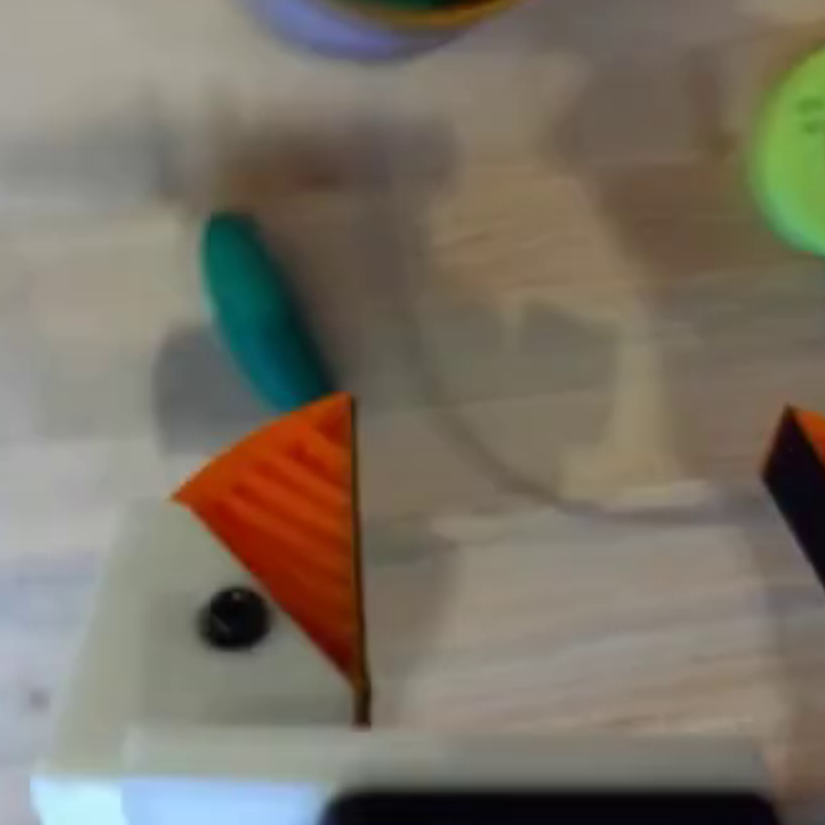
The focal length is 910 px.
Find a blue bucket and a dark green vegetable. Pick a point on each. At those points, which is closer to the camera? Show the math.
Blue bucket: at (394, 18), depth ≈ 26.0 cm
Dark green vegetable: at (264, 314), depth ≈ 33.2 cm
Depths: 26.0 < 33.2
Answer: blue bucket
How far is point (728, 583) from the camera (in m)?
0.415
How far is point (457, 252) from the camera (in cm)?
37.1
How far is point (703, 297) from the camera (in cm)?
39.0
